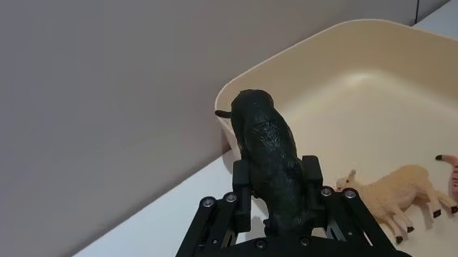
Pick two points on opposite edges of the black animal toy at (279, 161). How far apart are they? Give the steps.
True span ~ 2.6 cm
Opposite edges: (248, 170), (297, 156)
Apparent span = sqrt((297 - 248)**2 + (170 - 156)**2) = 51 px
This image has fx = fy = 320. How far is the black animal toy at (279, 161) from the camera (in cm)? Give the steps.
Distance from the camera = focal length * true span / apparent span = 320 * 2.6 / 51 = 16.3 cm
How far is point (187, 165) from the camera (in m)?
0.350
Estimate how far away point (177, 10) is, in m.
0.270
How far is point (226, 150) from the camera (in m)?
0.377
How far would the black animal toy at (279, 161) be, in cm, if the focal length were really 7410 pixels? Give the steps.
Distance from the camera = focal length * true span / apparent span = 7410 * 2.6 / 51 = 377.8 cm
